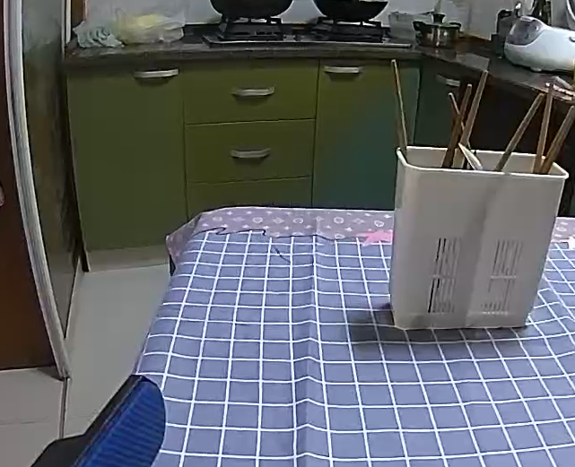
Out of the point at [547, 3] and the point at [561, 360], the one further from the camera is the point at [547, 3].
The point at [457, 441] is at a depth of 36.6cm.
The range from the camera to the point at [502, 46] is 190.6cm.
